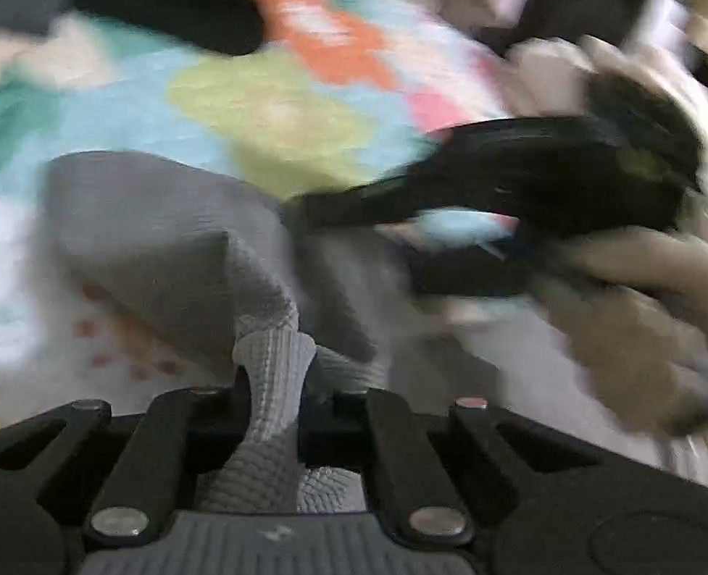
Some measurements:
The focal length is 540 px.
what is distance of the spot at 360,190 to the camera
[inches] About 9 in.
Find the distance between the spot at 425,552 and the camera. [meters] Depth: 0.06 m.
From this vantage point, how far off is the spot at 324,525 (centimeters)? Depth: 6 cm.
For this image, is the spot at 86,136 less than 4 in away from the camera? No
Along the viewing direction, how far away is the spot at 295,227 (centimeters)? Roughly 23 cm from the viewpoint.
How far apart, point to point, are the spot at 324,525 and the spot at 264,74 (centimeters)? 32 cm
